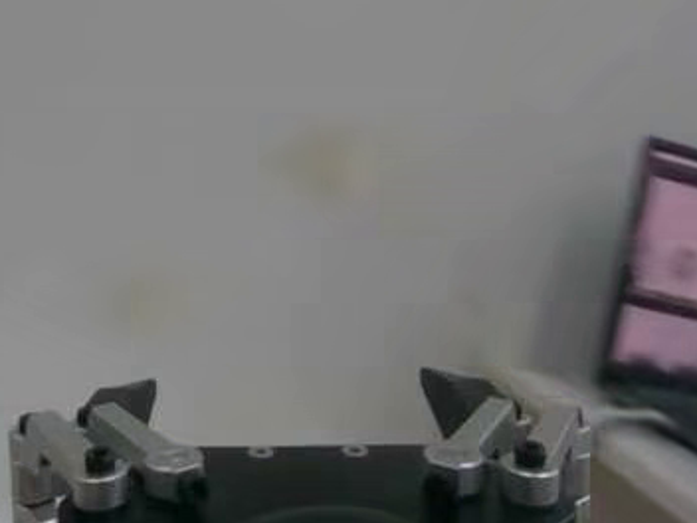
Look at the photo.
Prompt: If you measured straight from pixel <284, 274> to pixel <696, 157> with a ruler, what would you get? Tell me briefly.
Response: Straight line: 435 millimetres.

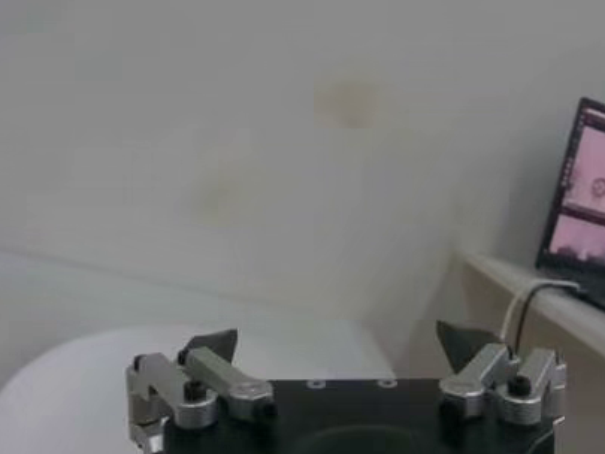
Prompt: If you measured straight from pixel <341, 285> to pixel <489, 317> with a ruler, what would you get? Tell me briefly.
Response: Straight line: 255 millimetres.

